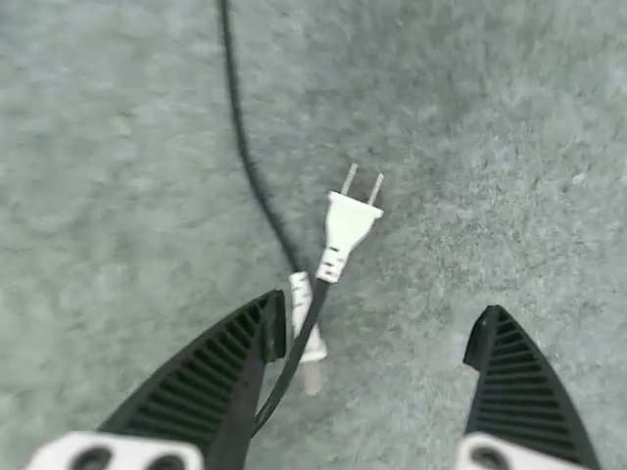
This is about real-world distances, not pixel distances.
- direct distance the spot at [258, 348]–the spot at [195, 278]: 97mm
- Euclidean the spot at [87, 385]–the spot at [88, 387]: 1mm
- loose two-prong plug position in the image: [345, 223]
